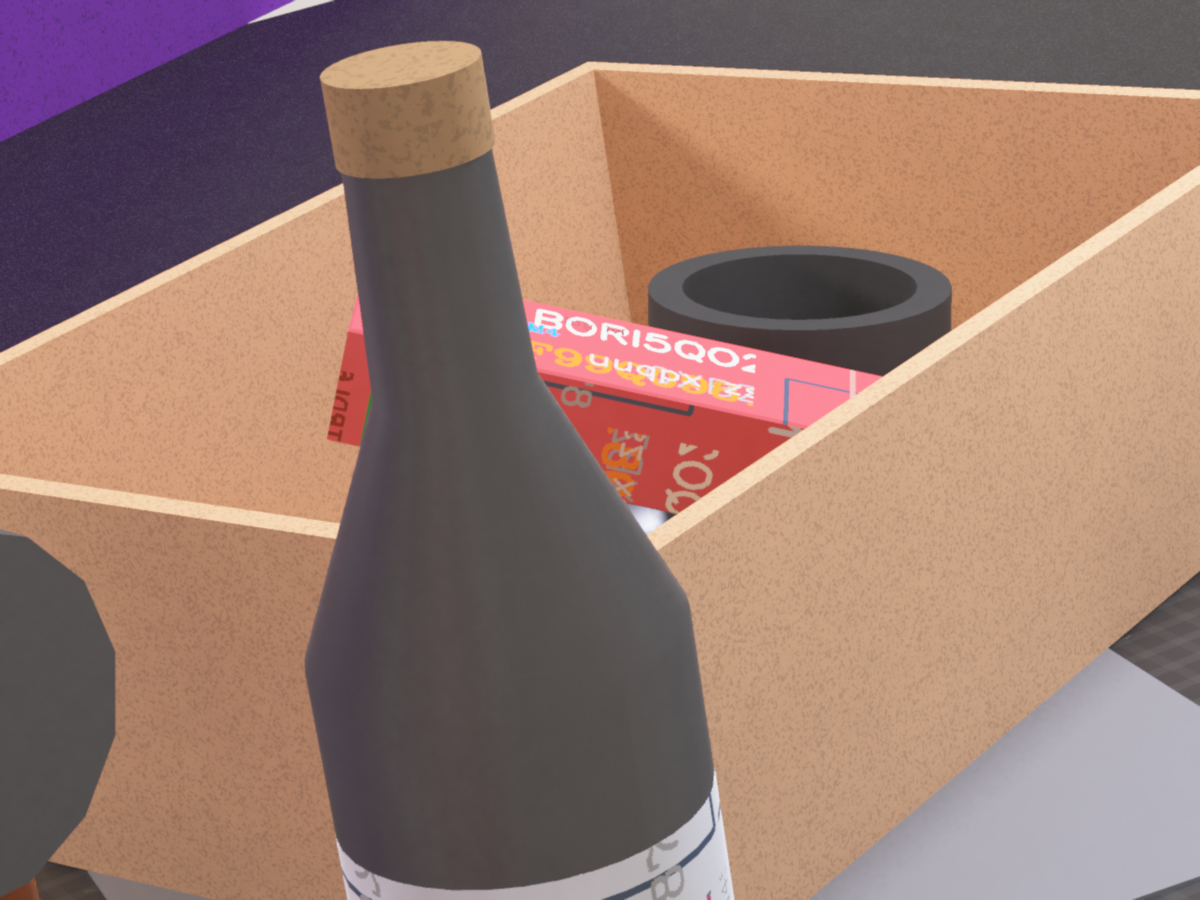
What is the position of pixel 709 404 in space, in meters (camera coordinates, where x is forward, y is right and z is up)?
(1.085, 0.032, 0.013)

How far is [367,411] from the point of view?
3.581 feet

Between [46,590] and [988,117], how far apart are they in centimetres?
49.2

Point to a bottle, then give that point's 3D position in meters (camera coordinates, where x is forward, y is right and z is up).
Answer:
(487,561), at (0.684, -0.021, -0.021)

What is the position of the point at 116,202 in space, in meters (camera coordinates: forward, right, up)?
(5.142, -0.674, 0.345)

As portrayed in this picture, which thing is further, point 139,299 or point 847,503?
point 139,299

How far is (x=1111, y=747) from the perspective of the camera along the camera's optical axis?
1049 mm

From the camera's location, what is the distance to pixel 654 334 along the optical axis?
1.117 m

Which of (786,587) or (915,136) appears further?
(915,136)

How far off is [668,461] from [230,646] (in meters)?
0.162

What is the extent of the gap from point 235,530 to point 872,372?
0.257 meters

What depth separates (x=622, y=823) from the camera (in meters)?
0.698

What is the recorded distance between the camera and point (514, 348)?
27.11 inches

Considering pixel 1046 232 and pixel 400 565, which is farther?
pixel 1046 232

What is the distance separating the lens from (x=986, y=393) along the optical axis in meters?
1.039

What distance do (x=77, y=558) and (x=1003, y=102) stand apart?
1.306 ft

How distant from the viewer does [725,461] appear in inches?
43.00

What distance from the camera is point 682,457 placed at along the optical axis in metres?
1.092
